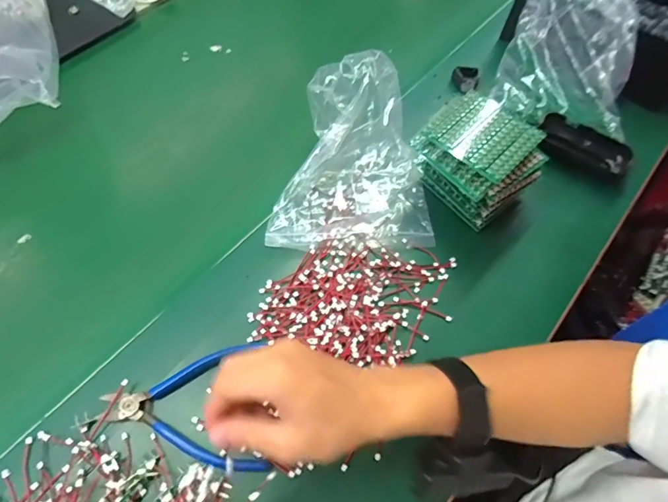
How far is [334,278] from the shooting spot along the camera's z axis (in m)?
0.429

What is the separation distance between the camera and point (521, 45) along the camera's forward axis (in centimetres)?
56.0

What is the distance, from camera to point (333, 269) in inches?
17.12

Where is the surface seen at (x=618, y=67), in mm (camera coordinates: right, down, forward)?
(338, -218, 519)

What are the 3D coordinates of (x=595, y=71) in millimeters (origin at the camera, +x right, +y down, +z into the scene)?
(318, -218, 530)

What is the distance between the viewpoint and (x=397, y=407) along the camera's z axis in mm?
291

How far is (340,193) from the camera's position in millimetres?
477

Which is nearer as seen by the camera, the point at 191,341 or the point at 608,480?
the point at 608,480

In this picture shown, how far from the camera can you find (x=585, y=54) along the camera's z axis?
531 mm

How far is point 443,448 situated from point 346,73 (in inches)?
14.93

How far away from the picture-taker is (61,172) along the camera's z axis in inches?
31.53

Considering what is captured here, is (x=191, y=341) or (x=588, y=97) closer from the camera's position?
(x=588, y=97)

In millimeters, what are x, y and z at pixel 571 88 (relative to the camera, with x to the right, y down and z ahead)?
(298, -203, 547)

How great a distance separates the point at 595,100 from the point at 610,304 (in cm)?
46.6

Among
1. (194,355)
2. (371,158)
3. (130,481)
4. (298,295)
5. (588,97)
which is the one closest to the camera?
(130,481)

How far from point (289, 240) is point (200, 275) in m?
0.655

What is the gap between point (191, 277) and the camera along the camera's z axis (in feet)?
3.405

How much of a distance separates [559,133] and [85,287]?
111.6cm

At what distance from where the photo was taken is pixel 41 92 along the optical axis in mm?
446

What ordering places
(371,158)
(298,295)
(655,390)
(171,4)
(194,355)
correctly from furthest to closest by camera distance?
(194,355), (171,4), (371,158), (298,295), (655,390)

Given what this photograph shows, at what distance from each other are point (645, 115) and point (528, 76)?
0.189 metres

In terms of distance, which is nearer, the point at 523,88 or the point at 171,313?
the point at 523,88

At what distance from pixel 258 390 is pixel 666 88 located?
839 mm
